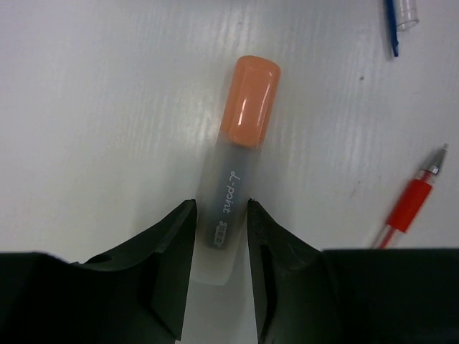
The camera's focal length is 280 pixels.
The maximum extent of the highlighter is roughly 12 centimeters.
The distance from the camera to the highlighter is 14 centimeters.
